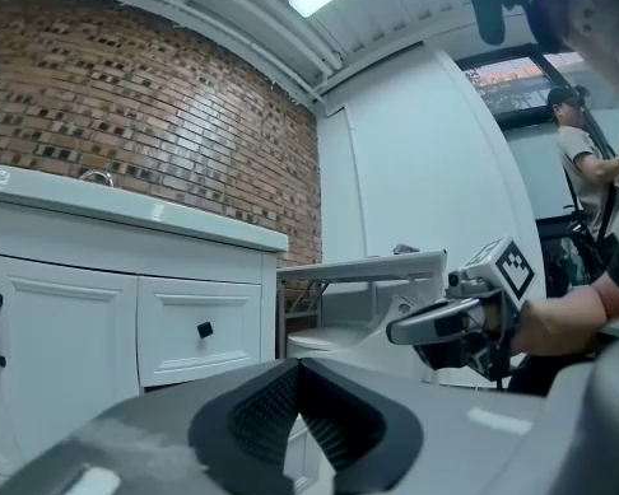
Need to know the nearer one: pixel 413,219 or pixel 398,278. Format: JSON
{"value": "pixel 398,278"}

Pixel 394,284 is how far from pixel 266,146? Give it in metres. Format: JSON
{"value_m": 1.176}

Work out how far pixel 266,146 is from the camera's viewpoint. Give it in metres. Format: JSON
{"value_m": 1.178}

What's the z-distance of pixel 345,140 from the camera? Give it in metres. Format: JSON
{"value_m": 1.459}

How far does the camera sit from pixel 283,169? Give it in metres. Format: JSON
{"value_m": 1.259}

What's the z-distance of pixel 394,284 from the camera? Give it in metres. Format: JSON
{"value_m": 1.083}

Tell me the distance between the camera and pixel 352,307. Give it in metres. Format: JSON
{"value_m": 1.198}

Taking depth into account, what's the distance between pixel 398,278 and pixel 283,169? Give it in metres. Format: JSON
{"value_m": 0.978}

